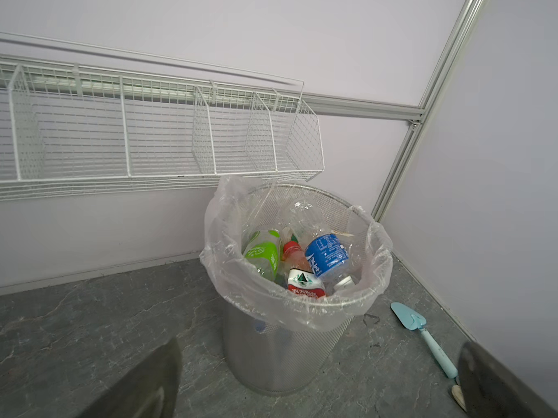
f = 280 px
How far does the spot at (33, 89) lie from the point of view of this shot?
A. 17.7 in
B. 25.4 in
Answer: A.
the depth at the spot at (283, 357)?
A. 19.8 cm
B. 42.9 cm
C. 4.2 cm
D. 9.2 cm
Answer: B.
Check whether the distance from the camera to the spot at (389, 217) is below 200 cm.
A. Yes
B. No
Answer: A.
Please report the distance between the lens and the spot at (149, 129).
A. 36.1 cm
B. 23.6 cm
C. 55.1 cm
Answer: C.
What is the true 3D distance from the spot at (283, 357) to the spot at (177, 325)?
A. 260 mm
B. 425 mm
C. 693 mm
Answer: A.
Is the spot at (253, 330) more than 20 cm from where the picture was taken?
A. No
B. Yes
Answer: B.
